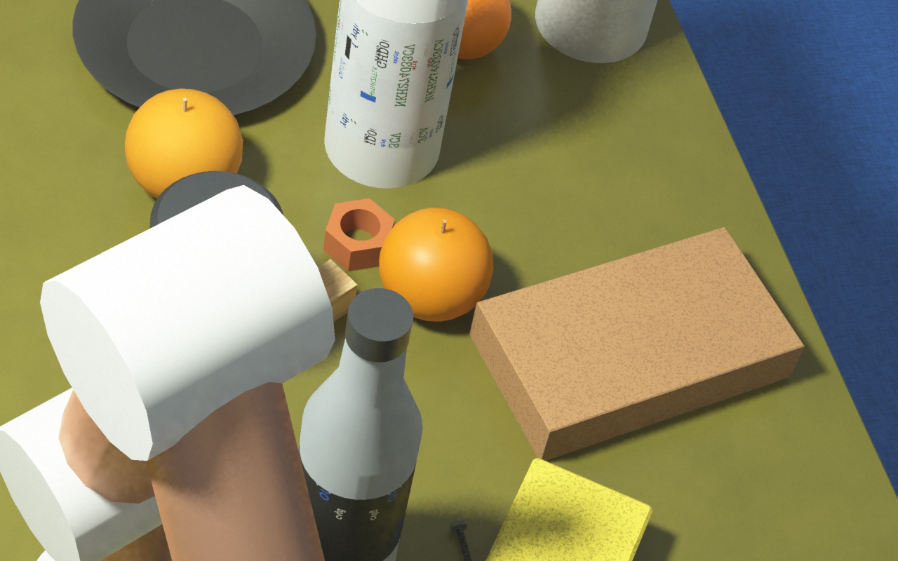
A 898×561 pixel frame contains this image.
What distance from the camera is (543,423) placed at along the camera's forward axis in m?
1.072

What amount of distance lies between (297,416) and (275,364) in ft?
1.344

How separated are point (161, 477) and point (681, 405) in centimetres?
48.8

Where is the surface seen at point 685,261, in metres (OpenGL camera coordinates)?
(0.146, 0.012, -1.154)

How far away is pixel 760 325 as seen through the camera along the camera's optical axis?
113.2 centimetres

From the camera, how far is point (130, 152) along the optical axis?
114.1 centimetres

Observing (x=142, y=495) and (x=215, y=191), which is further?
(x=215, y=191)

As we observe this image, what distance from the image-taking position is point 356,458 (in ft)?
2.977

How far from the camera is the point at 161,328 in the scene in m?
0.656

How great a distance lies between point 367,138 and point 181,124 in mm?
118

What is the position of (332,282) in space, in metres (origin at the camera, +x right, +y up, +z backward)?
(-0.070, -0.001, -1.123)

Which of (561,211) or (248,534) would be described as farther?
(561,211)

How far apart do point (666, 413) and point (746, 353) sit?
6.0cm

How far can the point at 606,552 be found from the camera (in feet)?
3.360

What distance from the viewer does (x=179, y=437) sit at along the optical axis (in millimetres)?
680

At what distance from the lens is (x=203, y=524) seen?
0.692 metres

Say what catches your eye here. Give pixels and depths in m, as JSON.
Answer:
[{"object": "bolt", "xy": [459, 529], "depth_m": 1.053}, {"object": "nut", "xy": [360, 220], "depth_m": 1.174}]

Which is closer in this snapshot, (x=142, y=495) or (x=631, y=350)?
(x=142, y=495)
